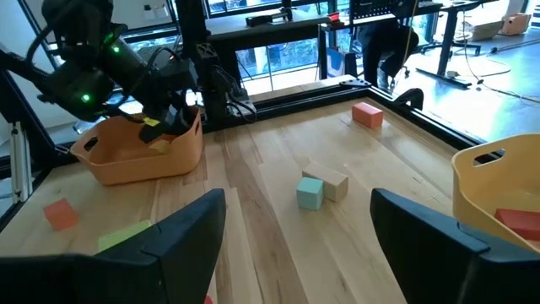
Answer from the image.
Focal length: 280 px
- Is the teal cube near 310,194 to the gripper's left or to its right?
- Should be right.
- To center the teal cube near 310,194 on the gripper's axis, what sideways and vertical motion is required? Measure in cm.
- Shift 3.5cm right and 12.3cm down.
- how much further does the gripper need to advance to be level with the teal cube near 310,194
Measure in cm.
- Still 22.2cm.
